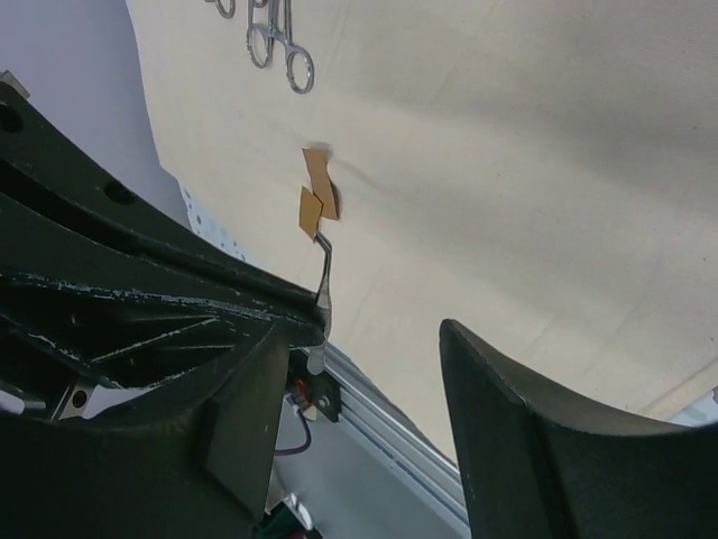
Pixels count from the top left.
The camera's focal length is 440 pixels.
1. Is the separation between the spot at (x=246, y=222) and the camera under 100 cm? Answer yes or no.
Yes
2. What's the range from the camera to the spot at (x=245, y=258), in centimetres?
54 cm
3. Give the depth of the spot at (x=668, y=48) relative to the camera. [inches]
6 in
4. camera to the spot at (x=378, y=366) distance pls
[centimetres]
40 cm
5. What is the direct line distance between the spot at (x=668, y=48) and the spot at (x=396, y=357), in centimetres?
28 cm
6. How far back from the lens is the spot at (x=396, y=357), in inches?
15 in
